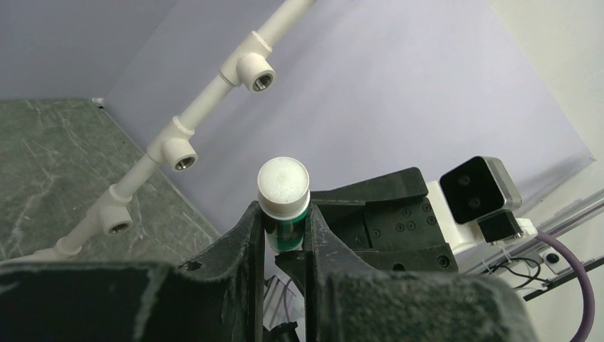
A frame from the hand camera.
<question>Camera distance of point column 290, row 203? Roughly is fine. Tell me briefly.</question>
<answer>Somewhere near 106 mm.</answer>
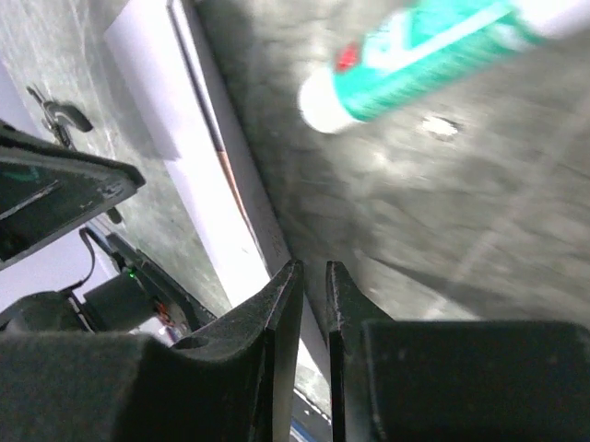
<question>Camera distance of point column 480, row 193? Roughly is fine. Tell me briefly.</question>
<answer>Somewhere near 105 mm.</answer>
